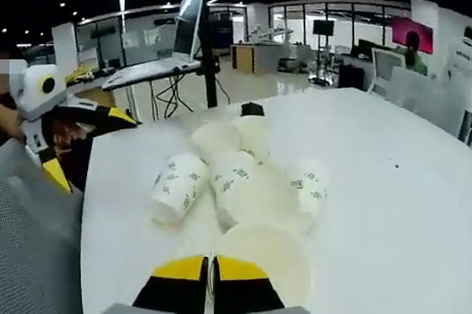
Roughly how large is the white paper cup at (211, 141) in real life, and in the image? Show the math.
Actual size ≈ 7.1 cm
Opposite edges: (197, 148), (238, 130)
Apparent size = √((238 − 197)² + (148 − 130)²) = 45 px
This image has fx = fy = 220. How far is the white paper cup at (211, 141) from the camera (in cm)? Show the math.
Distance from the camera = focal length × actual size / apparent size = 220 × 7.1 / 45 = 34.7 cm
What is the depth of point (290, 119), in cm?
57.9
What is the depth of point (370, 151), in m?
0.402
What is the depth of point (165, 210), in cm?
26.7
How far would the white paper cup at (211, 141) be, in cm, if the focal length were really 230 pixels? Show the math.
Distance from the camera = focal length × actual size / apparent size = 230 × 7.1 / 45 = 36.3 cm
